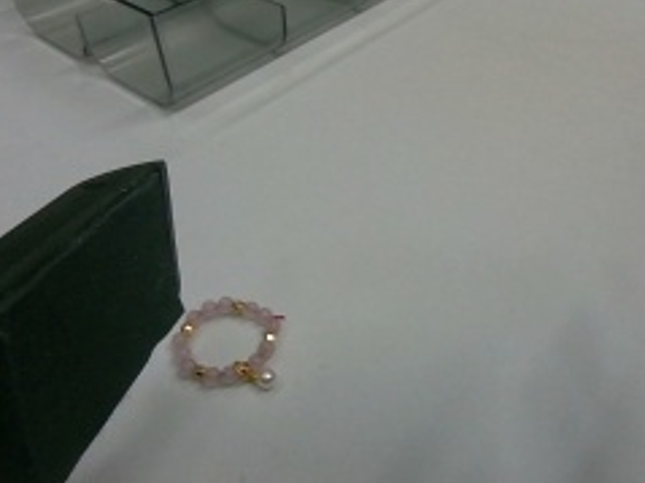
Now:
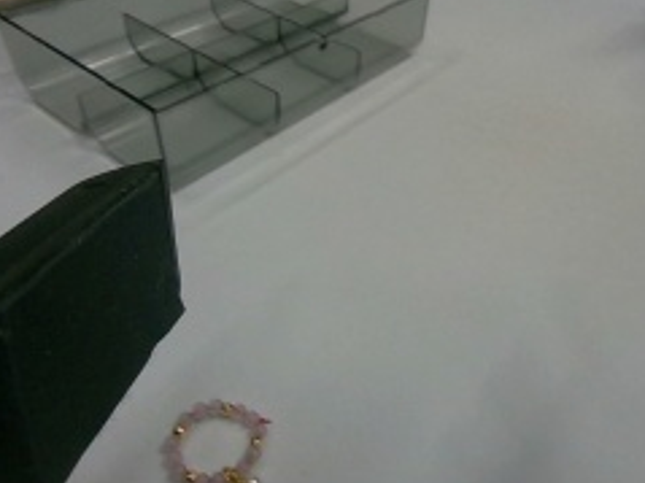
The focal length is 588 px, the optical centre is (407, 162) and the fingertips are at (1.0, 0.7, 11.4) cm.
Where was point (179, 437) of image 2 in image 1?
[187, 334]
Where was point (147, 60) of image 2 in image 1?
out of view
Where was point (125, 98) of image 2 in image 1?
[123, 9]
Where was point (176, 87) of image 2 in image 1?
[178, 5]
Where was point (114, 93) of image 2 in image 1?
[112, 4]
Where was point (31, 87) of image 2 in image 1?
[31, 19]
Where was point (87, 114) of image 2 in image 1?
[88, 37]
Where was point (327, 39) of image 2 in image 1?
out of view
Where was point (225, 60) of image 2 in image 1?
out of view
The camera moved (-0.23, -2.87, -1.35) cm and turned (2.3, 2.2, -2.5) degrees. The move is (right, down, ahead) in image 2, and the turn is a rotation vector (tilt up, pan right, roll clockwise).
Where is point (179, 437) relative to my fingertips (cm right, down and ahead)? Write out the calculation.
Match in image 1: (187, 334)
Lens distortion: small
Corrected for the turn = (187, 334) rotated by (-2.3, -2.2, 2.5) degrees = (150, 352)
Disparity in y = 352 - 437 = -85 px
Pixels from centre = 352 - 162 = 190 px
Depth = (focal length * move down - pixels from centre * move ahead) / disparity = (588 * (-2.87) - 190 * (-1.35)) / (-85) = (-1687.56 - (-256.5)) / (-85) = -1431.06 / (-85) = 16.8 cm
Right of the camera = (x - centre x) * depth / focal length = (179 - 407) * 16.8 / 588 = -6.5 cm
Down from the camera = (y - centre y) * depth / focal length = (437 - 162) * 16.8 / 588 = 7.9 cm
Offset = (right, down, depth) - fingertips = (-6.5, 7.9, 16.8) - (1.0, 0.7, 11.4) = (-7.5, 7.2, 5.4) cm
Between the fingers? no
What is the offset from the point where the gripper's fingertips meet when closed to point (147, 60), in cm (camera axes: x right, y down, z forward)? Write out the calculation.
Match in image 1: out of view, so can't triangulate
Estimated depth ~ 32.2 cm
Right of the camera ~ -14.4 cm
Down from the camera ~ -5.6 cm
Offset = (right, down, depth) - fingertips = (-14.4, -5.6, 32.2) - (1.0, 0.7, 11.4) = (-15.4, -6.3, 20.8) cm
Between the fingers? no
